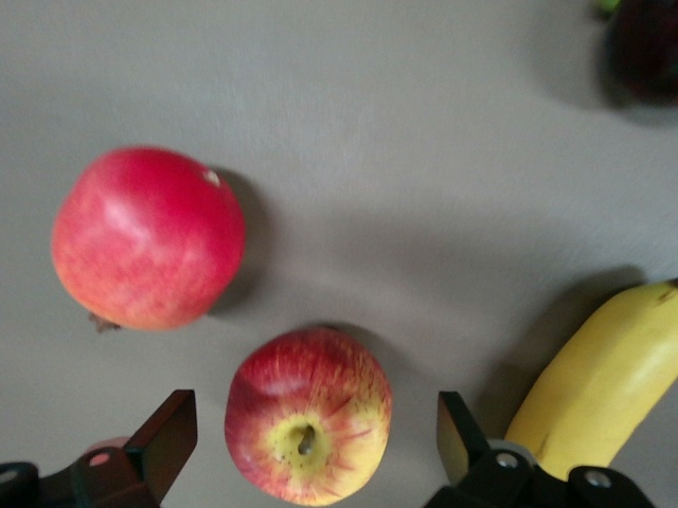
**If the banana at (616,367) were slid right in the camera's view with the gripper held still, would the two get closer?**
no

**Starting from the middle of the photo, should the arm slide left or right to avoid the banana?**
left

